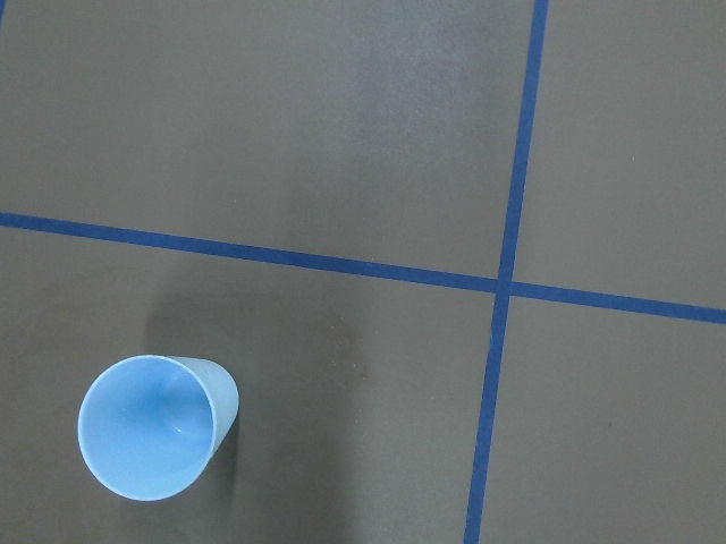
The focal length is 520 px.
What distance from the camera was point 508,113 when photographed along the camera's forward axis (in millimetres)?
374

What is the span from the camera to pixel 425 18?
380mm

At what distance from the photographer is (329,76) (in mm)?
379

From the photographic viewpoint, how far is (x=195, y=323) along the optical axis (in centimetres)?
37.1

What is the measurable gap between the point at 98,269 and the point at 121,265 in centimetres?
1.8

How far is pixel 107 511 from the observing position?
366 mm

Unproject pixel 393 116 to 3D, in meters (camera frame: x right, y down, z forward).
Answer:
(0.021, -0.111, 0.376)

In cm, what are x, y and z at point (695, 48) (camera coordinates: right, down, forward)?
(23.8, -15.9, 37.3)

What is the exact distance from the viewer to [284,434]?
1.196 feet

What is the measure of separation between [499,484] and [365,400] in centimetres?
10.8

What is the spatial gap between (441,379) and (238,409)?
5.66 inches

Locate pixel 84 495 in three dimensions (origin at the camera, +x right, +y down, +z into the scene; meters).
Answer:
(-0.196, 0.159, 0.367)

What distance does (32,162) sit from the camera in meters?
0.382

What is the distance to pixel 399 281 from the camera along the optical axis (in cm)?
36.9

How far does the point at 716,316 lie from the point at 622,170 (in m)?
0.120

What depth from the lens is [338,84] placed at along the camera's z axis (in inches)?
14.92

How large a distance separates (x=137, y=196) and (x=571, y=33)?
1.095 ft

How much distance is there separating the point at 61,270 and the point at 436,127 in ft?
0.945
